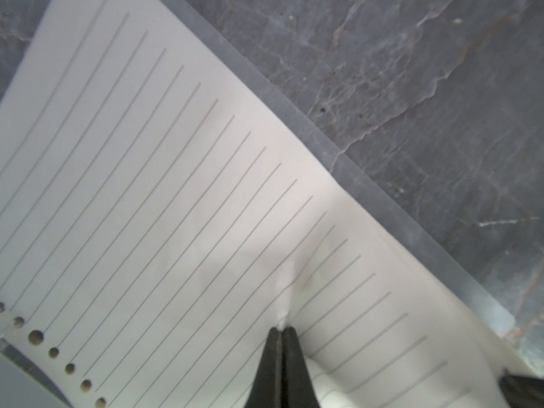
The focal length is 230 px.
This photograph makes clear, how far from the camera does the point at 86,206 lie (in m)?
0.103

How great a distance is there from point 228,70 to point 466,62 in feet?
0.309

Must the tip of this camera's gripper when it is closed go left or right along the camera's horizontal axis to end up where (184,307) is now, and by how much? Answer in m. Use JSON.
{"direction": "left", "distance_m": 0.043}

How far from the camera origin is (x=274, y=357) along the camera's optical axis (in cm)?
7.5

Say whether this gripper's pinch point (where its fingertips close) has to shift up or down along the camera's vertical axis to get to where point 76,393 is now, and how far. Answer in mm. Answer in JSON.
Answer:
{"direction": "down", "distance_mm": 31}

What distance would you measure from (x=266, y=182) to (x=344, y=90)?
0.047 m

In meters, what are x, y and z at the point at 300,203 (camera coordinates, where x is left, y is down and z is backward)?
(-0.012, 0.000, -0.093)

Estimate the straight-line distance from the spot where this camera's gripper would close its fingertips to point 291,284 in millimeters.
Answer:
20

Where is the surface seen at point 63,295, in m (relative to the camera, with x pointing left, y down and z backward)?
(0.093, 0.039, -0.107)

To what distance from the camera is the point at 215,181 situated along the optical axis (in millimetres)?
95

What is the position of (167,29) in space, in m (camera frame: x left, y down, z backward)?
(0.041, -0.065, -0.094)

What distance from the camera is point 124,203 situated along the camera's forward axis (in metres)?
0.101

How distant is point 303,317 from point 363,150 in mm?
70

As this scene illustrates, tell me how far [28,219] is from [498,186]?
20.0 cm

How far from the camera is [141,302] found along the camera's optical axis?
10.4 centimetres

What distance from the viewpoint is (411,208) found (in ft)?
0.301

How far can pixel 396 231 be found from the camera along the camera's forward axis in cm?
9.3

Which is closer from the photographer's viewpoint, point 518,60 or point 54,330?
point 518,60

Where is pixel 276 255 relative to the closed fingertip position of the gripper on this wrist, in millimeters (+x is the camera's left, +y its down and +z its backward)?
(3, -31, -1)

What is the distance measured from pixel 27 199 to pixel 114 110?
55 millimetres

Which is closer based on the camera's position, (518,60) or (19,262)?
(518,60)

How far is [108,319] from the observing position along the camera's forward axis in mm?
106

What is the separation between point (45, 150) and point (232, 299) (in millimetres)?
100

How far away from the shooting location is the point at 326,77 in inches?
3.61
